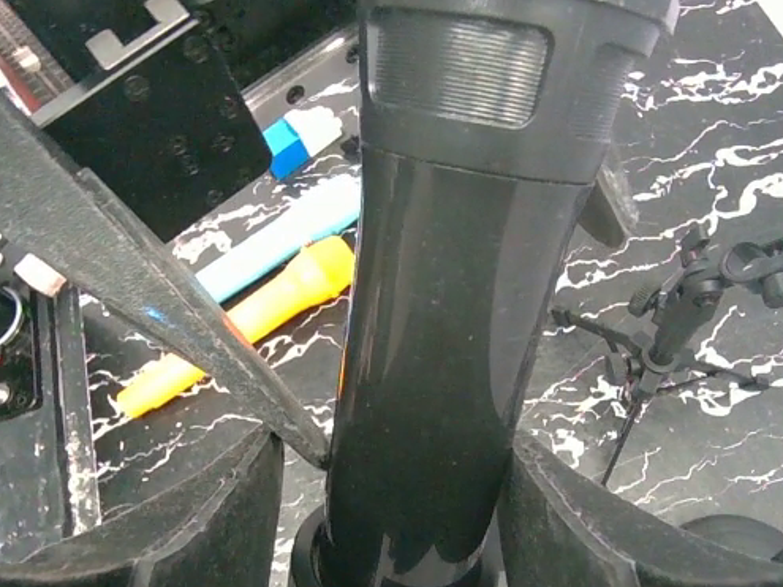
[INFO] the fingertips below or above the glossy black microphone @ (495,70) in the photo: Below
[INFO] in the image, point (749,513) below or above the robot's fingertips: Below
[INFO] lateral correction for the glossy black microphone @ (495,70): Right
